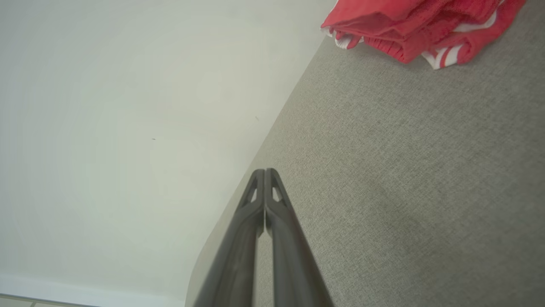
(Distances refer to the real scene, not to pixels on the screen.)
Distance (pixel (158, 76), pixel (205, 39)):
15.1 centimeters.
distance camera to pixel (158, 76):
50.9 centimeters.
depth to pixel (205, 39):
47.8 centimeters.
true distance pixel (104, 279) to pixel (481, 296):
113.9 centimeters.
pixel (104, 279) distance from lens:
81.1 centimeters.
